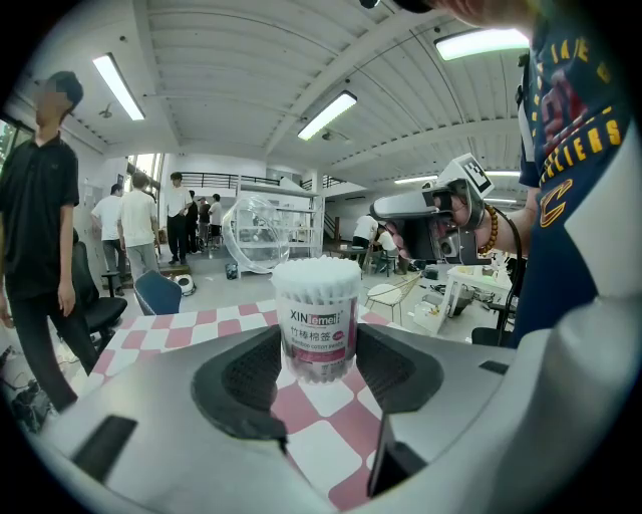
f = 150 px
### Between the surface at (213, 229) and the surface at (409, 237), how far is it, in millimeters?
5064 mm.

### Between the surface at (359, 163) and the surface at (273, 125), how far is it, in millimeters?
2264 mm.

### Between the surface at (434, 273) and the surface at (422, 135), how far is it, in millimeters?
3022 mm.

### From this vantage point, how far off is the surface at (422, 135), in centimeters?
203.9 cm.

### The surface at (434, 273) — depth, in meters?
3.128 m.

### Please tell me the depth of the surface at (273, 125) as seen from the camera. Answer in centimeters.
227.7 cm.

